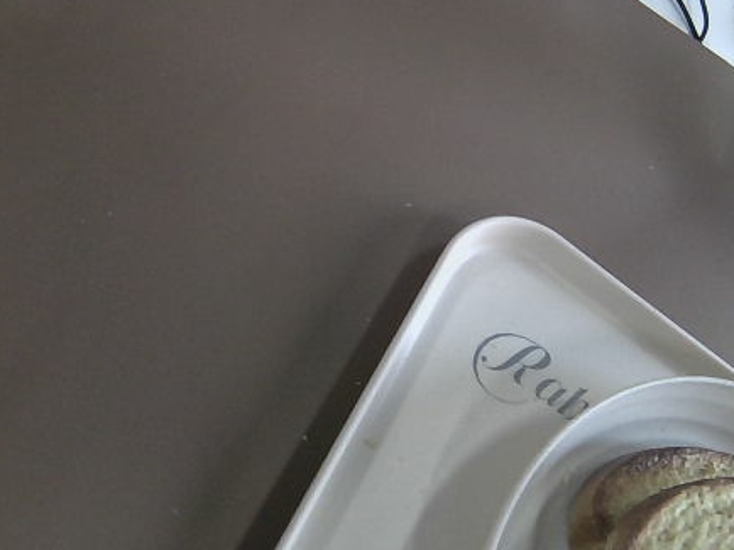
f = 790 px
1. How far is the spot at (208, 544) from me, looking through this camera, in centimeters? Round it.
approximately 22 centimeters
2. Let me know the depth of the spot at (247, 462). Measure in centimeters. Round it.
approximately 23 centimeters
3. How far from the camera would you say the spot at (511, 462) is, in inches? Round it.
approximately 10 inches
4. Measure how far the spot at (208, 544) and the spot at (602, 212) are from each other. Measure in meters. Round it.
approximately 0.19 meters
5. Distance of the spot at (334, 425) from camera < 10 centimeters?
no
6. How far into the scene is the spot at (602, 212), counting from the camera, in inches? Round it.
approximately 12 inches
